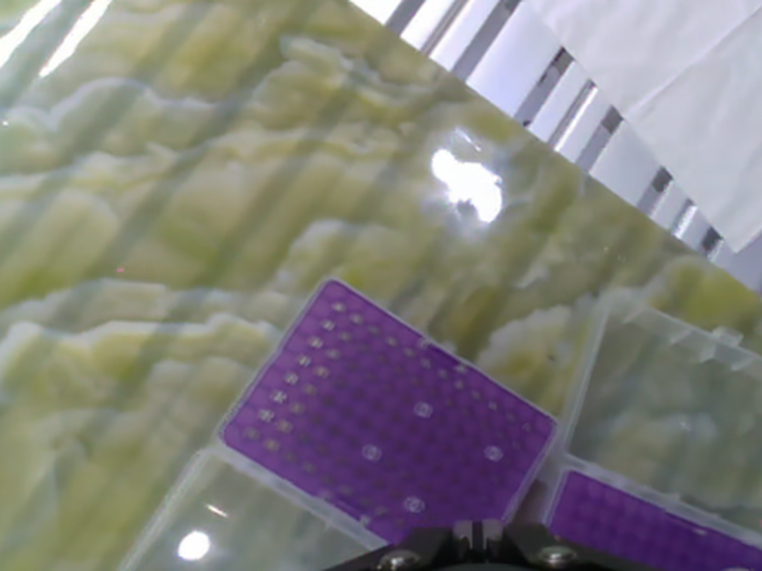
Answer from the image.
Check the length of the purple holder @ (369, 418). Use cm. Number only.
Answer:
11.9
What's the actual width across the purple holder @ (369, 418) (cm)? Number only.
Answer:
7.8
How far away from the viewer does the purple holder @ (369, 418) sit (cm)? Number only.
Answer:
34.6
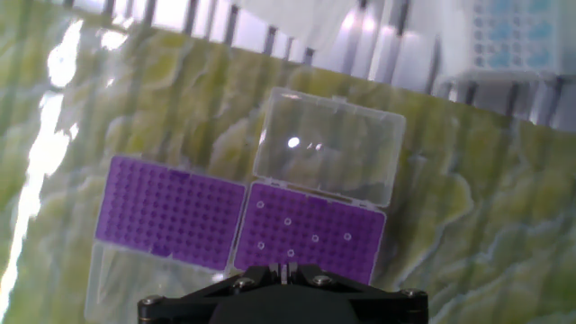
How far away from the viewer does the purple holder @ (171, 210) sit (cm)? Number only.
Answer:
36.1
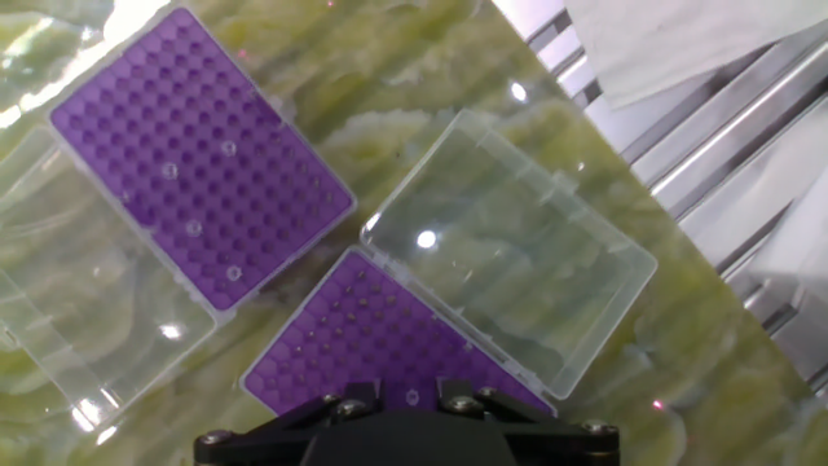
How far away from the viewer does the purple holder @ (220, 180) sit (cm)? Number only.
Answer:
26.5
